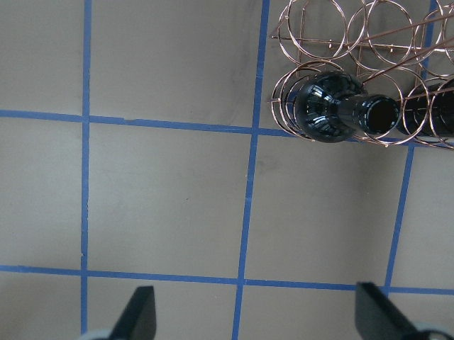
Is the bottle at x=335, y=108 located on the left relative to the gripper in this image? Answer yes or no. no
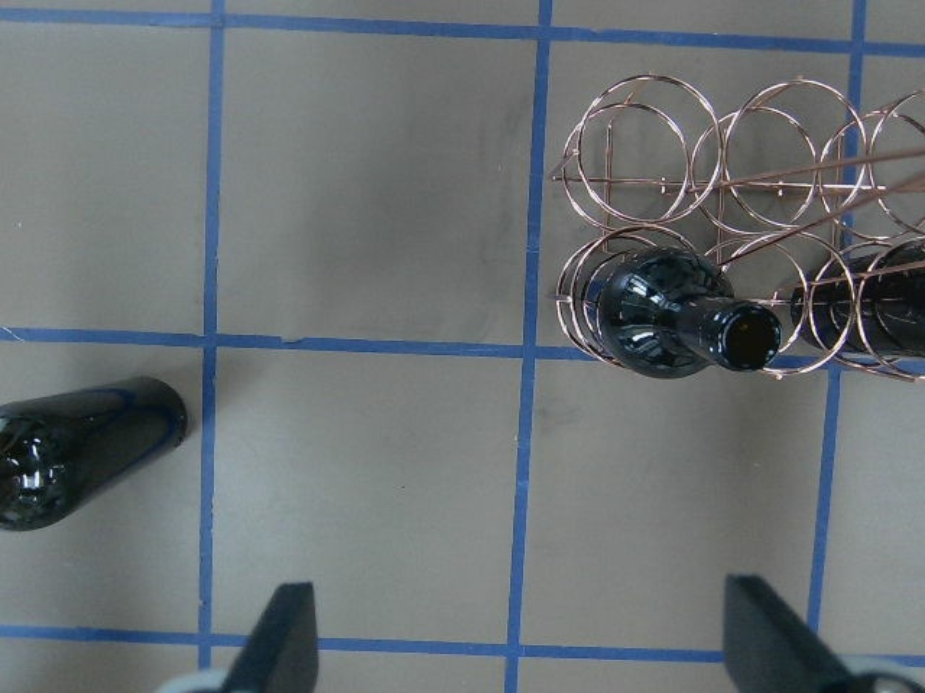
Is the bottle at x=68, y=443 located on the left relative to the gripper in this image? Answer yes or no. yes
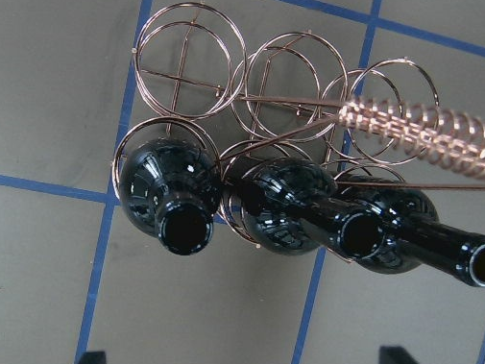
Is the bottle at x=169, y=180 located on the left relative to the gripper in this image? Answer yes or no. yes
